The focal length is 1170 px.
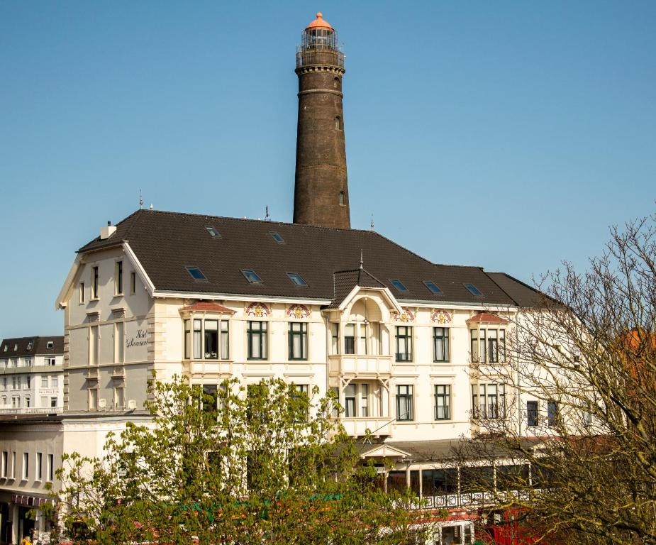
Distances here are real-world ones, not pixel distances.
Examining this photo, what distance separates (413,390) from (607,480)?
2453 centimetres

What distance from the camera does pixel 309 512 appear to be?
27875 millimetres

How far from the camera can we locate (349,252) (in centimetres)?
5525

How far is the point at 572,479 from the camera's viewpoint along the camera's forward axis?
2797cm

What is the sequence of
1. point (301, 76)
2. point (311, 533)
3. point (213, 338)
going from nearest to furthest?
point (311, 533), point (213, 338), point (301, 76)

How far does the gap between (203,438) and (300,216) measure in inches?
1439

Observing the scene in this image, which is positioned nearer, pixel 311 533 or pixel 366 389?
pixel 311 533

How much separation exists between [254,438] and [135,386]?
19131mm

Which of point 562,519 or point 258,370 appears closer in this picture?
point 562,519

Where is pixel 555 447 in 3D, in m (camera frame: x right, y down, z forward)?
(5.97, 4.59, 30.83)

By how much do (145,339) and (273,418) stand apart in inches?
712

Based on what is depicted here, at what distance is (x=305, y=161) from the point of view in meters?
65.2

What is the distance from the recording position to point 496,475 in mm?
30625

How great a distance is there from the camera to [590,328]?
2972 cm

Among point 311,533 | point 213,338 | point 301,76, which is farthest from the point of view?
point 301,76

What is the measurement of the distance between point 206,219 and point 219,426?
80.8 feet

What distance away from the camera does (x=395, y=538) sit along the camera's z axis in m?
28.2

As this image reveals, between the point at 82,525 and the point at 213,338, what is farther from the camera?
the point at 213,338

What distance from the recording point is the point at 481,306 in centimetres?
5512

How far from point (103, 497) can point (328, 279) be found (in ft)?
78.2

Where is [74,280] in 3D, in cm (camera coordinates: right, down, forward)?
(-1120, 36, 5181)

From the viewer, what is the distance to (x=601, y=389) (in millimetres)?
26750

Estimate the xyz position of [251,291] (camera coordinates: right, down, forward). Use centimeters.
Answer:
(-313, 77, 4803)
